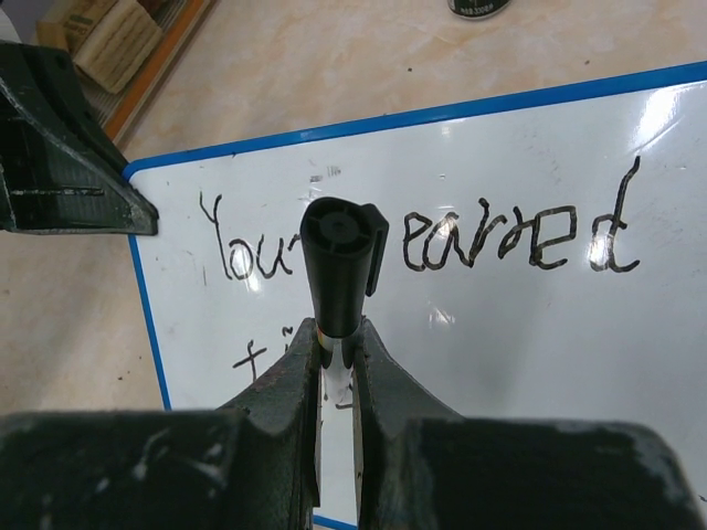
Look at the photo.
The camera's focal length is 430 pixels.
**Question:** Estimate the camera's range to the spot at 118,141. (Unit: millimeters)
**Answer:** 493 millimeters

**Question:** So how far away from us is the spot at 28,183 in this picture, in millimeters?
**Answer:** 241 millimeters

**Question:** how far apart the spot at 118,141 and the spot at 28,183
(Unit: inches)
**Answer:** 11.2 inches

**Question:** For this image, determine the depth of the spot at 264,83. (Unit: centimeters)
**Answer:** 44.7 centimeters

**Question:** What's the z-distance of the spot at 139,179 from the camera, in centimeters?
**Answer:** 24.2 centimeters

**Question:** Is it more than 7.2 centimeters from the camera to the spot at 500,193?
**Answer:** yes

